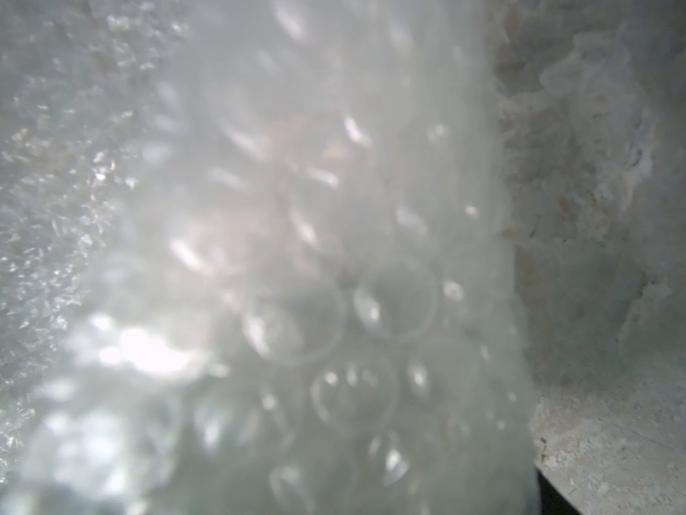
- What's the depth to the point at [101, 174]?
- 11.3 cm
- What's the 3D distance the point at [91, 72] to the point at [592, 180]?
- 15.6 cm
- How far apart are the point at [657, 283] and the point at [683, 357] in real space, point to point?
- 2.9 cm
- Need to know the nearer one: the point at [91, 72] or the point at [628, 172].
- The point at [628, 172]
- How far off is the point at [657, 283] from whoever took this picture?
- 8.1 cm
